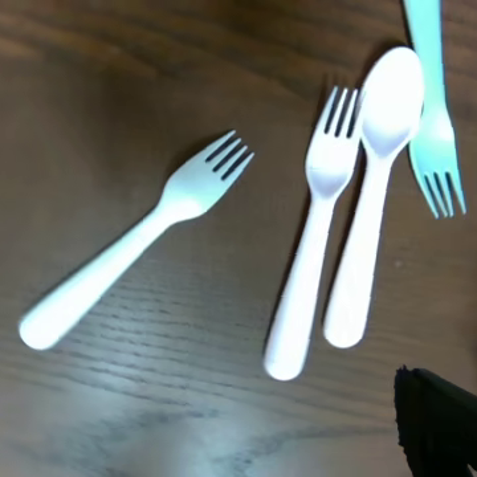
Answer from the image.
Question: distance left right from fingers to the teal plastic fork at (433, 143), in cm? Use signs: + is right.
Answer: +13.3

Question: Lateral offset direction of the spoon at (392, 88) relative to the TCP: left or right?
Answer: right

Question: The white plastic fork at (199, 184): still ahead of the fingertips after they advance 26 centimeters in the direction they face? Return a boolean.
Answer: false

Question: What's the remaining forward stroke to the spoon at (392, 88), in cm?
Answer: 16.2

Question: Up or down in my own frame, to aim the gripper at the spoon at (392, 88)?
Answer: up

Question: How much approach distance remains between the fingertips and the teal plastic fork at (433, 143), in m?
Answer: 0.158

